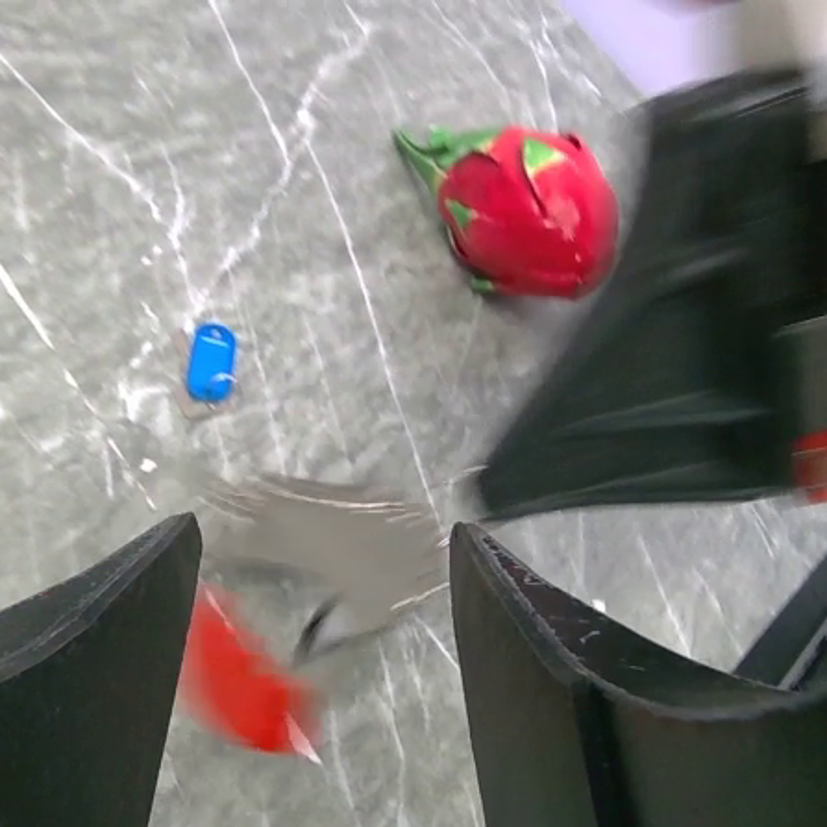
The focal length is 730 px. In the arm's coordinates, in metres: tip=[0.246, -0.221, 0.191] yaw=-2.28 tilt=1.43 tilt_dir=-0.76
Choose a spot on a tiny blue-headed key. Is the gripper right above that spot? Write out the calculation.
Tiny blue-headed key: pixel (215, 343)
Going straight down, the gripper lands at: (185, 705)
Offset right in the image ≈ -0.011 m, after correcting for the viewing angle (in raw pixels, the point is right of the landing spot)
Offset up in the image ≈ 0.175 m
Image right, in the arm's axes = (cos(yaw), sin(yaw)) = (cos(-2.28), sin(-2.28)) = (-0.651, -0.759)
Image up, in the arm's axes = (-sin(yaw), cos(yaw)) = (0.759, -0.651)
Move = offset right × image right + offset up × image up = -0.011 × (-0.651, -0.759) + 0.175 × (0.759, -0.651) = (0.140, -0.106) m
Goal = tip + move = (0.246, -0.221) + (0.140, -0.106) = (0.386, -0.327) m
Distance to move = √(0.140² + (-0.106)²) = 0.176 m
Lined up (within 0.02 m)? 0.176 ≥ 0.02, so no
